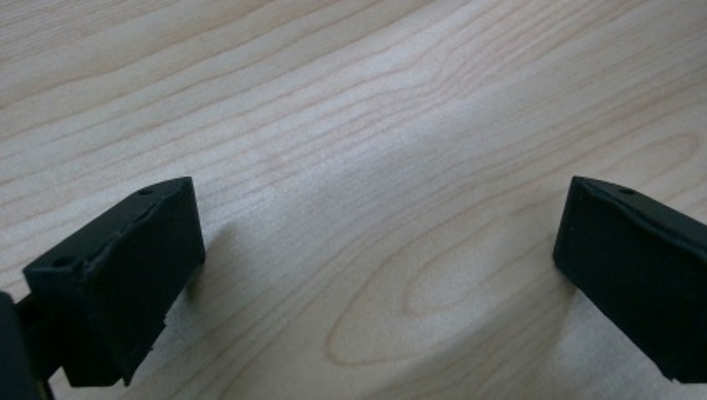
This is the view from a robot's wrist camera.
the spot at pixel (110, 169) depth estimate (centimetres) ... 10
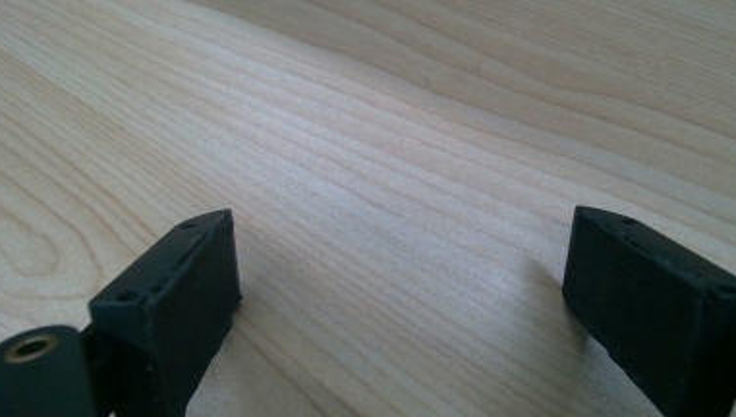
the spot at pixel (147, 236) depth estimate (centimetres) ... 11
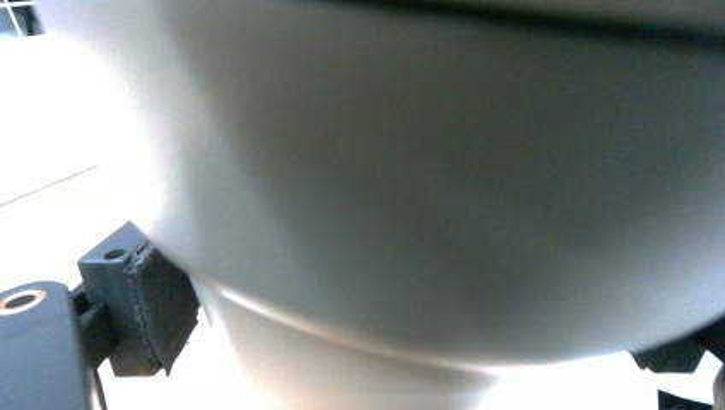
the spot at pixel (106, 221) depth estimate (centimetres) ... 19
